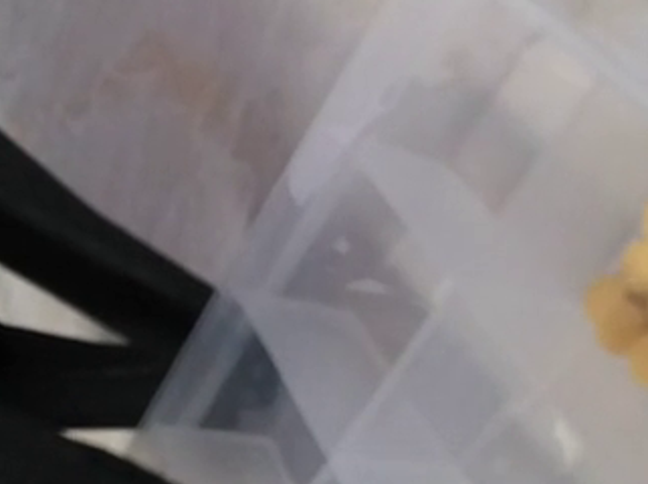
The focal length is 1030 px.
Work out whether point (602,305) or point (358,67) is the more distant one.
point (358,67)
Which is the closer of the two, point (275,115) or point (592,21)?
point (592,21)
From the camera, how far is point (110,370) (meters)?
0.157 m
how far away is point (527,255) from the camera in this shot
Answer in meters.
0.121 m
Distance between point (586,468) and point (110,370) please
Answer in meters.
0.079 m
